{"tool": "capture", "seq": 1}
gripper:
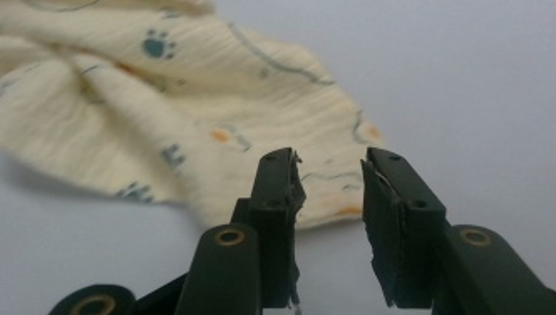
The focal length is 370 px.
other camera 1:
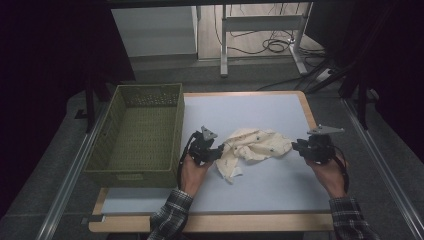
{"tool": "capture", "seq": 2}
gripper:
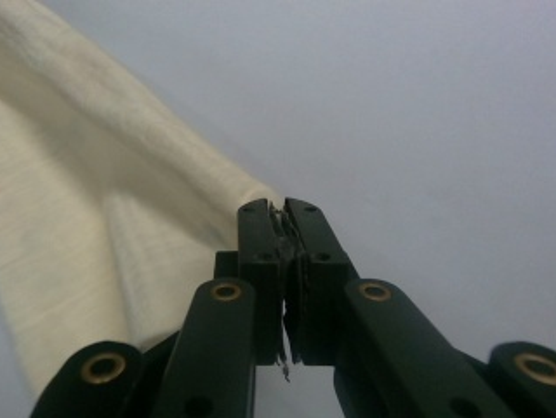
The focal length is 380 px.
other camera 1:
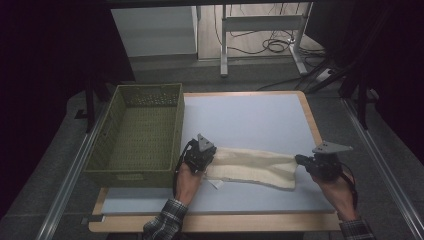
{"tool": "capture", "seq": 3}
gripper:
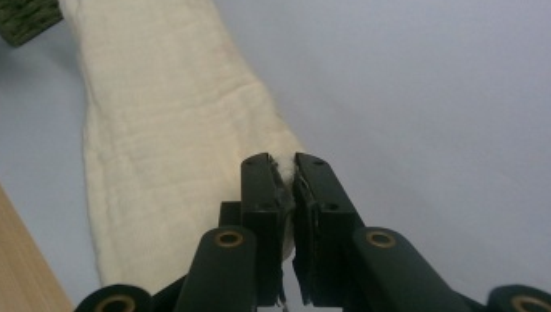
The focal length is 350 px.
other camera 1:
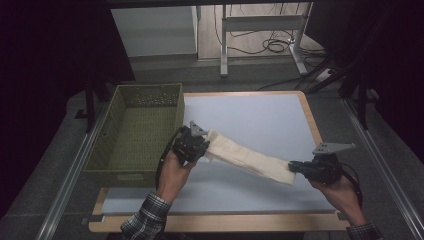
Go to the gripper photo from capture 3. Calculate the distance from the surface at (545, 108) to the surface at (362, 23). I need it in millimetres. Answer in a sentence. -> The vector from the surface at (545, 108) to the surface at (362, 23) has a length of 139 mm.
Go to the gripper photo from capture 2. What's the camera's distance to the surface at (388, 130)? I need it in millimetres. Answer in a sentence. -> From where the picture was taken, the surface at (388, 130) is about 229 mm away.
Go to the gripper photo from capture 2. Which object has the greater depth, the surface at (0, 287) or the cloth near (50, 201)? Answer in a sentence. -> Between the cloth near (50, 201) and the surface at (0, 287), the one that lies farther from the camera is the cloth near (50, 201).
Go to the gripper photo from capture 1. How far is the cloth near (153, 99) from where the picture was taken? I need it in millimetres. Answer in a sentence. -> Seen from the camera, the cloth near (153, 99) lies at a depth of 186 mm.
